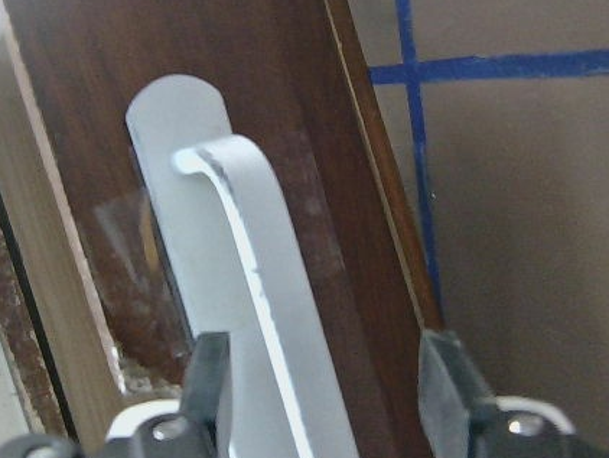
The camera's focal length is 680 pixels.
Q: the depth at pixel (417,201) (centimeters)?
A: approximately 34.9 cm
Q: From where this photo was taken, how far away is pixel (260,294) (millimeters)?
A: approximately 161 mm
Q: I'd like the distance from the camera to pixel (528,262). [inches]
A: approximately 12.0 in
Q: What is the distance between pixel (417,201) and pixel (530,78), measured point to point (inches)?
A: approximately 3.8 in
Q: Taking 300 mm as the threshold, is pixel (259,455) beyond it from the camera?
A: no
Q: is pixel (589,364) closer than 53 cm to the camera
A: yes
